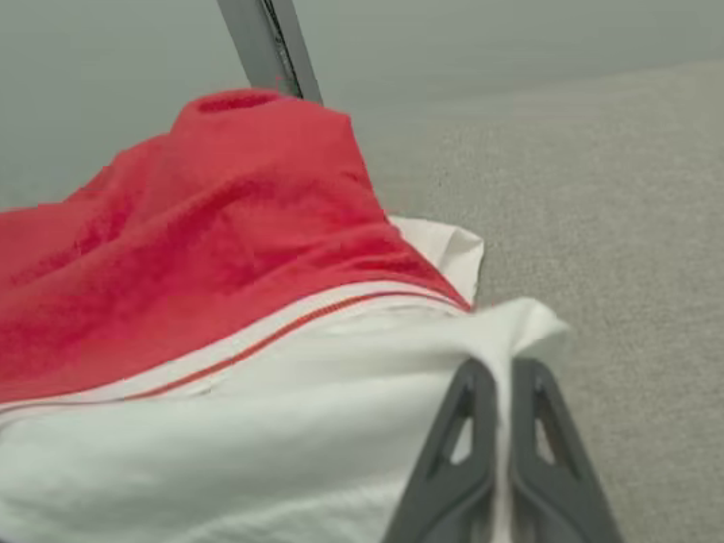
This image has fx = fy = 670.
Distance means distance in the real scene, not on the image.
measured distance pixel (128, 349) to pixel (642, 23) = 583 mm
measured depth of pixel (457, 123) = 368 mm
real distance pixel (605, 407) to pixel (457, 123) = 214 mm
